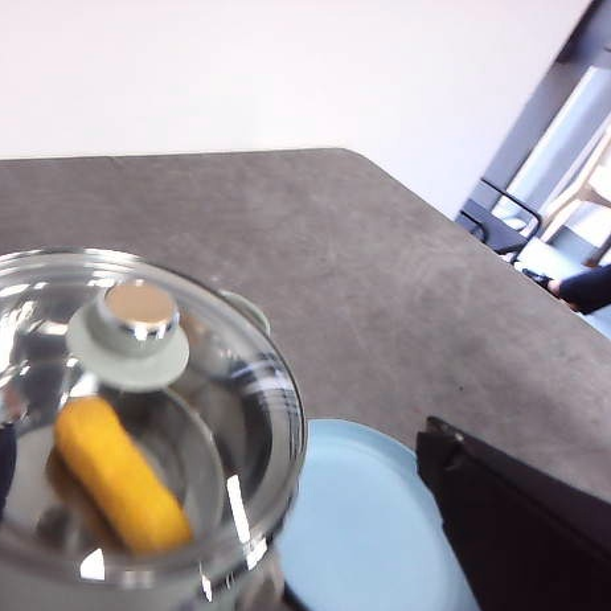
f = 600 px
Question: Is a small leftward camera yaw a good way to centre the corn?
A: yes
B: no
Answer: A

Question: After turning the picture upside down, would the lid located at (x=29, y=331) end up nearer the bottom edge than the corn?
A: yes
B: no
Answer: A

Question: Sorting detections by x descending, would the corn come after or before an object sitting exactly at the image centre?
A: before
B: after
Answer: B

